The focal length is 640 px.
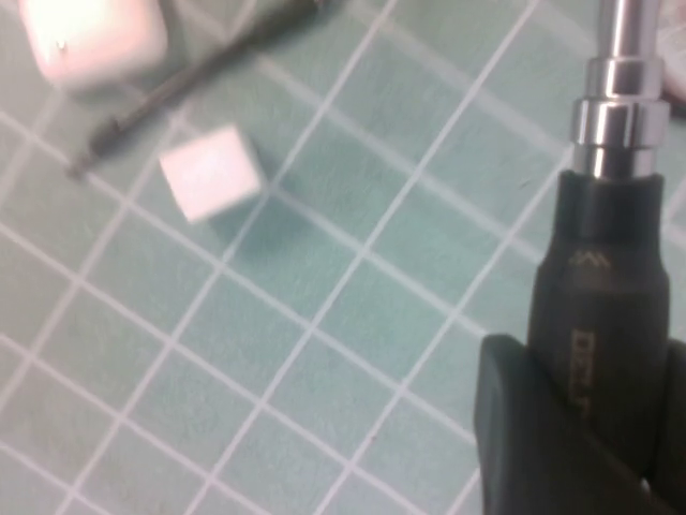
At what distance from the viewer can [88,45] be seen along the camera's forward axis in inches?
9.99

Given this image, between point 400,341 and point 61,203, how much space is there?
163 mm

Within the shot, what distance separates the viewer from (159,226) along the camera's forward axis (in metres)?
0.291

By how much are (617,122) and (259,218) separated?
212 mm

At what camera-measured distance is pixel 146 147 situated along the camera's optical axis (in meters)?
0.279

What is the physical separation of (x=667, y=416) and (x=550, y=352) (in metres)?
0.020

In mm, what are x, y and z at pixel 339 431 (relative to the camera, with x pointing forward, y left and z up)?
(303, -2, -79)

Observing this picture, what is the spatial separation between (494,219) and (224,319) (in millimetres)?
135

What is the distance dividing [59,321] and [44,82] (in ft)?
0.346

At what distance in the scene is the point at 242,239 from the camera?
29.6 centimetres

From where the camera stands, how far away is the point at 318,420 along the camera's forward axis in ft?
0.986

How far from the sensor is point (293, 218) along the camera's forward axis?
295mm

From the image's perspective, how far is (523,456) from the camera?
7.7 cm

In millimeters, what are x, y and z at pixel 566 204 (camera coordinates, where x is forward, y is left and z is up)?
(103, -37, 9)

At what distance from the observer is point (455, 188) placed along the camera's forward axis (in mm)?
302

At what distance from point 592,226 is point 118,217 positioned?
230 mm

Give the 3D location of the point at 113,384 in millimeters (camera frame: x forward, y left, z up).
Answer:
(294, 100, -55)

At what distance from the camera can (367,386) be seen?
302mm
